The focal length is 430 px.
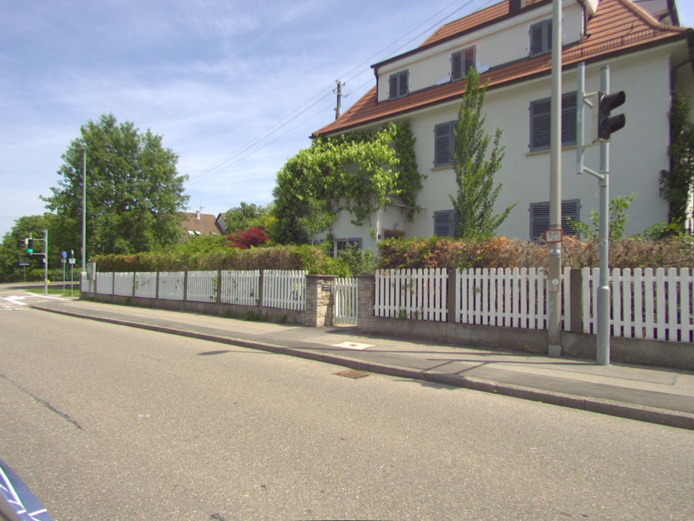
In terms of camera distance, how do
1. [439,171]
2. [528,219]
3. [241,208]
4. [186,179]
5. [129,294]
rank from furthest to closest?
1. [241,208]
2. [186,179]
3. [129,294]
4. [439,171]
5. [528,219]

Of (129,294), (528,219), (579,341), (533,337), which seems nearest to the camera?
(579,341)

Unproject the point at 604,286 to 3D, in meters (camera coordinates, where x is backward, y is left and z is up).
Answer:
(-6.17, -3.67, -0.36)

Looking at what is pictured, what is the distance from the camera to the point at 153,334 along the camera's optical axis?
11310 mm

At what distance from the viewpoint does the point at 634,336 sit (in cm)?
632

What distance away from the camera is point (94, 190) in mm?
37673

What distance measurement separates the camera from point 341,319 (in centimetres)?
1080

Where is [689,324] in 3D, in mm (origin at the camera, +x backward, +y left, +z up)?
(-6733, -5312, -971)

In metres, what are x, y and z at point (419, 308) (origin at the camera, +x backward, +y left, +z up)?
(-8.66, -1.44, -0.92)

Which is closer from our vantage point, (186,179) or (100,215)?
(100,215)

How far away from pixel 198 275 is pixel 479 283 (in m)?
10.1

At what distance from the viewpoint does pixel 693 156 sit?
10.8 metres

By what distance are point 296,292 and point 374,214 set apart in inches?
190

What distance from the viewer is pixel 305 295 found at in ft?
36.1

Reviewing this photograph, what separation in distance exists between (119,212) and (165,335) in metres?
33.1

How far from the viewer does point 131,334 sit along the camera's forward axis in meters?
11.3

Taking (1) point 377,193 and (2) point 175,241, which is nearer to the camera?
(1) point 377,193

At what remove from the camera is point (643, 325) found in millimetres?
6254

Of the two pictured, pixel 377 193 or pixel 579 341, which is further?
pixel 377 193

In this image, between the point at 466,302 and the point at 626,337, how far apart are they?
2.54m

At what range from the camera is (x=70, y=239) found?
35748 mm

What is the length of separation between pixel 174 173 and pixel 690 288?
134 feet

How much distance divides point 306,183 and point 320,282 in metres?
7.45
